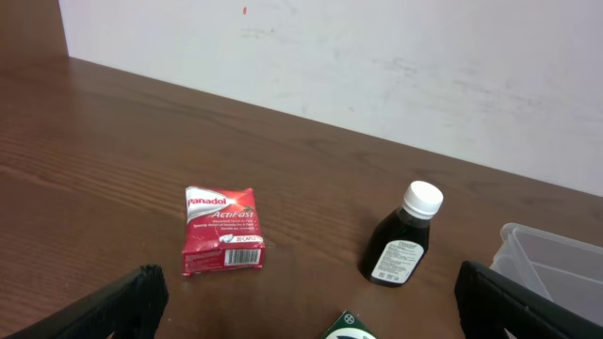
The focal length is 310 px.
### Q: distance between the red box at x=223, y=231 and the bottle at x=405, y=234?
162 mm

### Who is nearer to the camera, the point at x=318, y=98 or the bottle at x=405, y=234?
the bottle at x=405, y=234

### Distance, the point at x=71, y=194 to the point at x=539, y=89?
703 mm

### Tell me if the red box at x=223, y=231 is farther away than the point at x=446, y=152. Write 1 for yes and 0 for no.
0

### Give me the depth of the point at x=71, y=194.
320 mm

